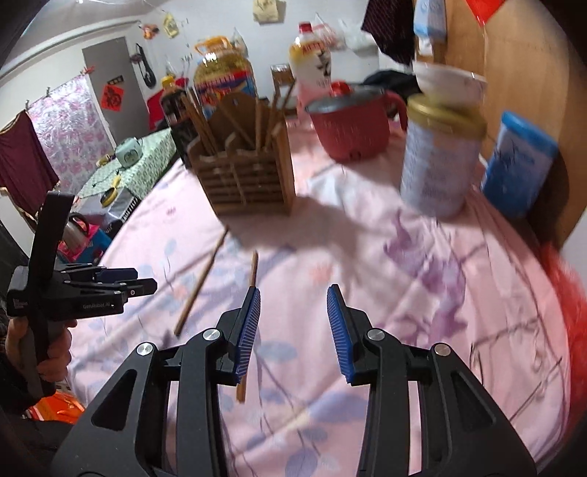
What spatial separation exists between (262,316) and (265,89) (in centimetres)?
261.7

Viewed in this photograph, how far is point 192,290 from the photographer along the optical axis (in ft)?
0.947

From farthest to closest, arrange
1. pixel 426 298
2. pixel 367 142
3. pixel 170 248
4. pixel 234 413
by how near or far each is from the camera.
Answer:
pixel 367 142, pixel 170 248, pixel 426 298, pixel 234 413

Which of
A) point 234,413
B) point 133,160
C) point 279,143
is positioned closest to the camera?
point 234,413

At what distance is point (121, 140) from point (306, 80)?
2714mm

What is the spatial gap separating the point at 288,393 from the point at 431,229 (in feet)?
0.973

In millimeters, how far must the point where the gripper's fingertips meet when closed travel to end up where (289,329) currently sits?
129

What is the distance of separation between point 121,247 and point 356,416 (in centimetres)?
49.1

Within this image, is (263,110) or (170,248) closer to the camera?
(263,110)

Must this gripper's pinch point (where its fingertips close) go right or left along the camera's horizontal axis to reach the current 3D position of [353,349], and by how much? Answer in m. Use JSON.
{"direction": "right", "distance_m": 0.020}

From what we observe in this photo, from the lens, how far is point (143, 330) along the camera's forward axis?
0.248 m

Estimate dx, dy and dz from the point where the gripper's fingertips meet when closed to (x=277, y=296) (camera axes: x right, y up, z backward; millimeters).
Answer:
(-22, -39, -139)

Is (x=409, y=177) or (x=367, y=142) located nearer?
(x=409, y=177)

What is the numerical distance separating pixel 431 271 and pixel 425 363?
0.233 m

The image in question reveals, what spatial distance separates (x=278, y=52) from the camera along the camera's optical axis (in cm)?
181.6

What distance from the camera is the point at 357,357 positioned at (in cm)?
7.1

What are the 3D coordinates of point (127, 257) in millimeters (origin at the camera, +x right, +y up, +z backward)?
(-327, -44, -351)

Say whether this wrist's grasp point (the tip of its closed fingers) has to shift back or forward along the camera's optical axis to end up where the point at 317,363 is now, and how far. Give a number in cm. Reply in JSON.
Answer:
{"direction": "forward", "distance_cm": 7.7}

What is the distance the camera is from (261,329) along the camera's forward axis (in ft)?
0.794

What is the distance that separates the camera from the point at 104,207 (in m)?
1.131

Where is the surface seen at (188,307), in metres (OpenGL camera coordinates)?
(-0.143, -0.098, -0.269)

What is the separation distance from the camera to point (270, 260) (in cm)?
30.8

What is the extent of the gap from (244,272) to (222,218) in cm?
13.0

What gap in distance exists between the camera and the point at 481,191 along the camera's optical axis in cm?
32.0

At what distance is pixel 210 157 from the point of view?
11.99 inches

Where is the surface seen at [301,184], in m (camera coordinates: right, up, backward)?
(0.013, 0.094, -0.418)

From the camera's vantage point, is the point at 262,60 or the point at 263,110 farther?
the point at 262,60
